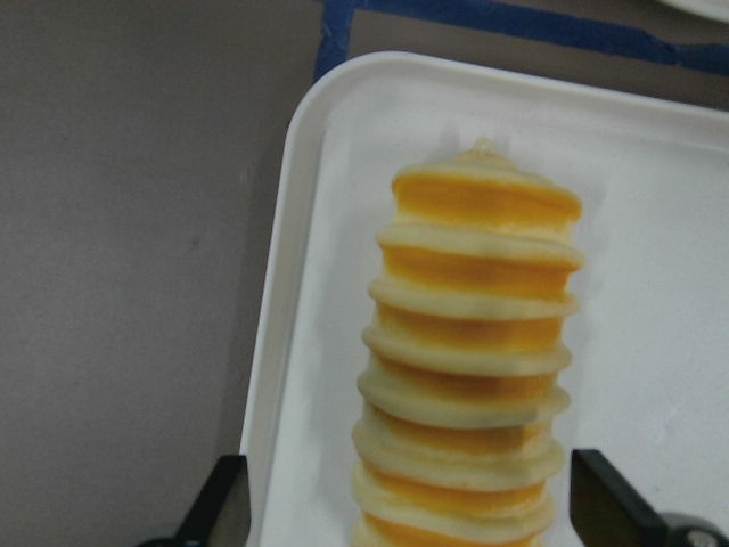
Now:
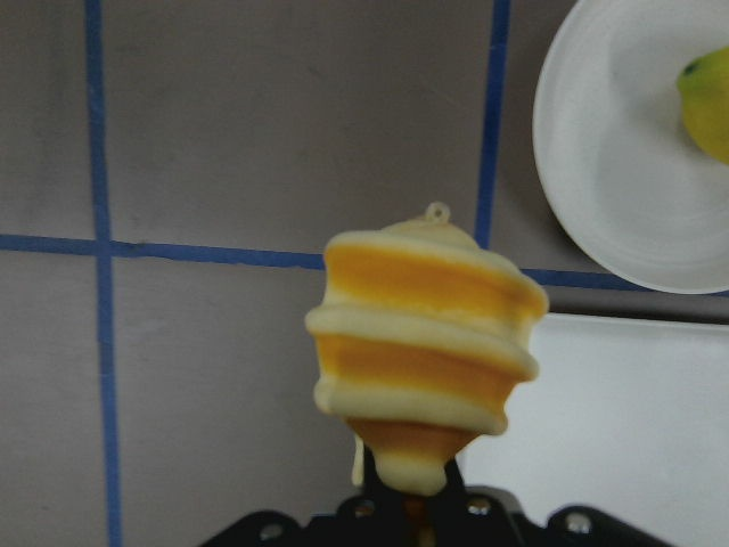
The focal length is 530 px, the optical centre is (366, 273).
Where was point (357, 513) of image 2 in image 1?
on the gripper
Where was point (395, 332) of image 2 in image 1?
moved
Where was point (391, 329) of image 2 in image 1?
moved
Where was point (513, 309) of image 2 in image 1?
moved
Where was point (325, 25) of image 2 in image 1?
out of view
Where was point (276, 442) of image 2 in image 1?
out of view
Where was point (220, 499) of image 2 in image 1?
out of view
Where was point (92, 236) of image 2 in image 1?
out of view
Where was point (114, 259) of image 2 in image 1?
out of view
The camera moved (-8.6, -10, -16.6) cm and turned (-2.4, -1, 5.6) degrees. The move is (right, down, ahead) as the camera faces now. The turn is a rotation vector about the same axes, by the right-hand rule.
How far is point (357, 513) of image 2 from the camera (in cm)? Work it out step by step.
In image 1: it moves with the camera, so can't triangulate
Estimated depth ≈ 11.2 cm
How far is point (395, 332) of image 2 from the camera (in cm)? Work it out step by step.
In image 1: it moved, so can't triangulate
Estimated depth ≈ 11.8 cm
